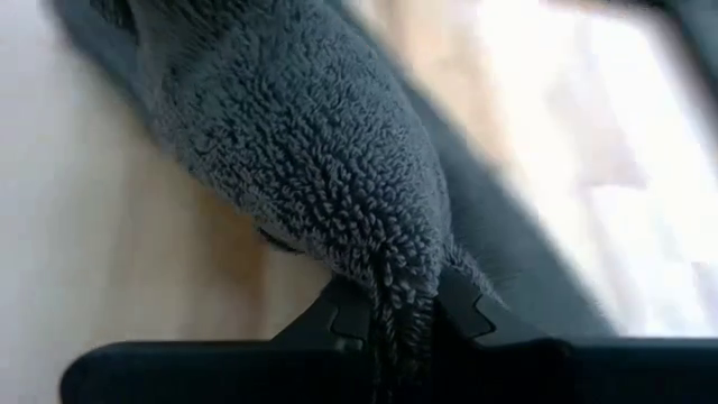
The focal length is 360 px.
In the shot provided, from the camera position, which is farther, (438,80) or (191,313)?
(438,80)

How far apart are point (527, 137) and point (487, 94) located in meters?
0.041

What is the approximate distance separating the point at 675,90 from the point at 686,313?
0.762 feet

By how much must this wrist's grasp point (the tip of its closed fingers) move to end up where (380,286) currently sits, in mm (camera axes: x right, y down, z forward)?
(-6, -1, -32)

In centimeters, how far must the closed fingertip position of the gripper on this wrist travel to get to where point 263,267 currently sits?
7.7

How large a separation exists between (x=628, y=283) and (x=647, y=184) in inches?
3.73

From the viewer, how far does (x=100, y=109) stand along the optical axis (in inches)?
6.61

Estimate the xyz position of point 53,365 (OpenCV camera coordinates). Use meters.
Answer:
(-0.108, 0.057, 0.127)

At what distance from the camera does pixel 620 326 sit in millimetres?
215

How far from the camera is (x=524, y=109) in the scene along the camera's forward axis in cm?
26.6

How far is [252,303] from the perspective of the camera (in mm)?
156

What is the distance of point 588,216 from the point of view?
0.244m

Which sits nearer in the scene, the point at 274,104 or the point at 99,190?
the point at 274,104

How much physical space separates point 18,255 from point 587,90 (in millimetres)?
378

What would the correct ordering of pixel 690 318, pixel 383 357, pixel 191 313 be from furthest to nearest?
pixel 690 318, pixel 191 313, pixel 383 357

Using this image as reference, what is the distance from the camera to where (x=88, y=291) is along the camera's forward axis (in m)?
0.139

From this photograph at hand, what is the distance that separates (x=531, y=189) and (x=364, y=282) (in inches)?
7.68

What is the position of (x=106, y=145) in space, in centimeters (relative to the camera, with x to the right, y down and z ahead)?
(-11.4, -2.6, 16.2)

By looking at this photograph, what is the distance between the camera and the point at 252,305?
15.6cm

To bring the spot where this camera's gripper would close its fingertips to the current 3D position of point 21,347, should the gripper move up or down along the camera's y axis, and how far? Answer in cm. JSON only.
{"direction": "down", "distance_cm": 3.2}

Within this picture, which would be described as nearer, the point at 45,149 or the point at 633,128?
the point at 45,149

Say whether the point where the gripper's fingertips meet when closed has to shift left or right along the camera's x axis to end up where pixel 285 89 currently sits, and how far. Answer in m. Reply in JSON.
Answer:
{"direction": "left", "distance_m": 0.031}

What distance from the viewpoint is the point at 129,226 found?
15.3 centimetres

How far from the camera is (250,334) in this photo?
0.494 feet

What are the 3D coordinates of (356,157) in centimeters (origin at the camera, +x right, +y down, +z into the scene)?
(-0.1, -1.1, 8.9)

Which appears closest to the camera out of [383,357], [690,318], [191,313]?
[383,357]

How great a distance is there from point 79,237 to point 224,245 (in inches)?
2.20
